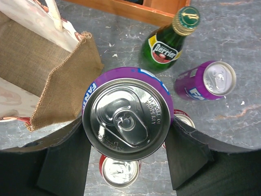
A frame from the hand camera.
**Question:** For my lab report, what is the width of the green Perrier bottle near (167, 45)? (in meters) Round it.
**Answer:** 0.04 meters

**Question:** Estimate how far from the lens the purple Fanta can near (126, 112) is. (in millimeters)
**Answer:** 104 millimeters

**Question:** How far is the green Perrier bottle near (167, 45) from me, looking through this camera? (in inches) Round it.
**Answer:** 8 inches

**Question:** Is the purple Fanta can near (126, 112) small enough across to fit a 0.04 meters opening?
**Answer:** No

